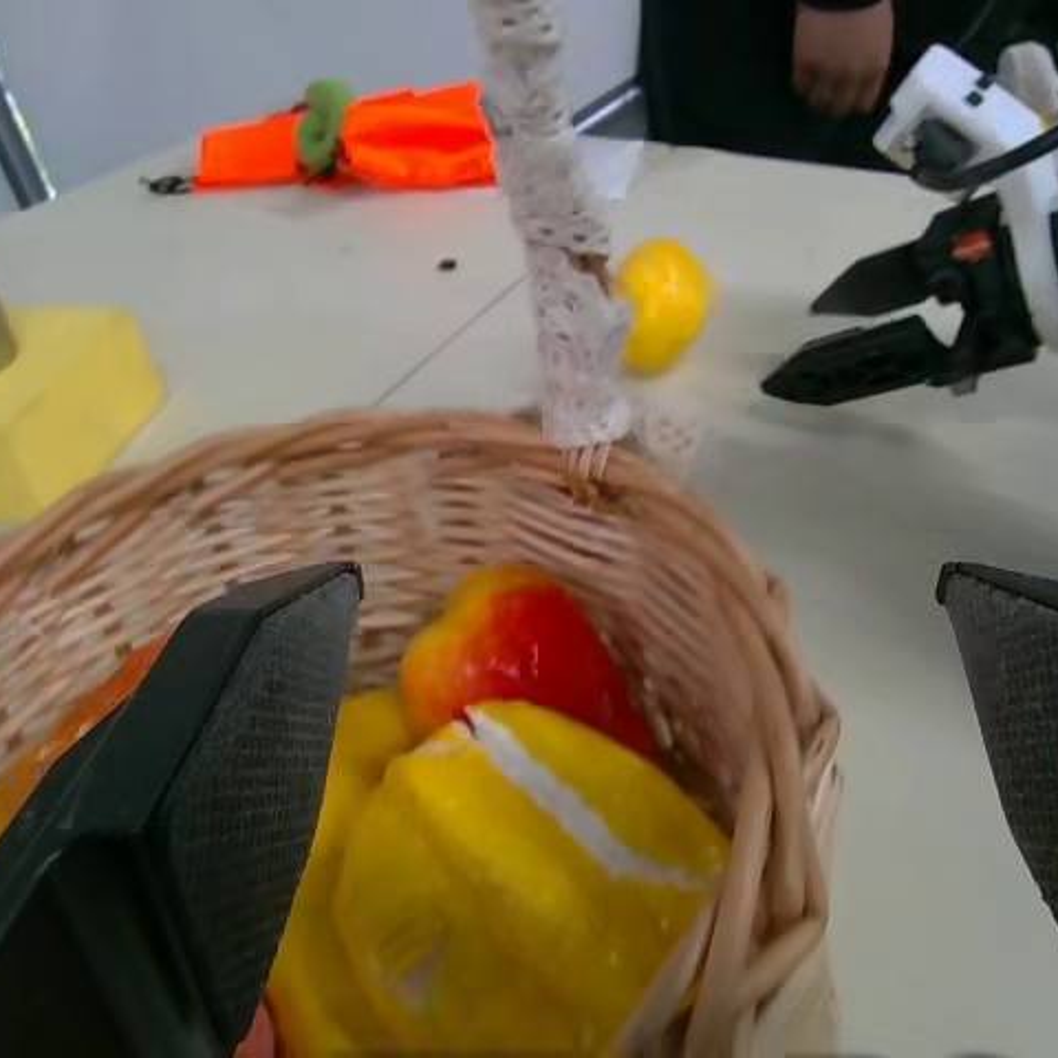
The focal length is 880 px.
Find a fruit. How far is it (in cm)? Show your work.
Position in the image: (512, 638)
Opposite edges: (410, 644), (617, 664)
Span in the image = sqrt((617 - 410)**2 + (664 - 644)**2) = 208 px
Actual span ~ 5.2 cm
Depth = focal length * actual span / span in the image = 880 * 5.2 / 208 = 22.0 cm
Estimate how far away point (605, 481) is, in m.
0.199
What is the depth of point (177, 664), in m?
0.072
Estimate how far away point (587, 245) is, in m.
0.176
